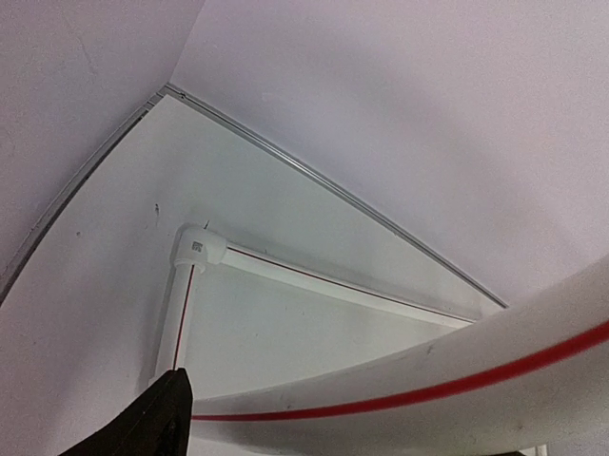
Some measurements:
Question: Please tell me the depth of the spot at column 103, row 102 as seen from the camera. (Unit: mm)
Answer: 291 mm.

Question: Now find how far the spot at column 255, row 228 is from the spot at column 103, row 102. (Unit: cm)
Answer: 24.6 cm.

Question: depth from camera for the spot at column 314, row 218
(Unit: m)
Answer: 0.495 m.

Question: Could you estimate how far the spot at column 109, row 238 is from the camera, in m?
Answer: 0.303 m.

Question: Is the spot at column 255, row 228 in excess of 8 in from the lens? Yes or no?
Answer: Yes.

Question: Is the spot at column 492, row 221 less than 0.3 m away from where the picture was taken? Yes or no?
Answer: No.

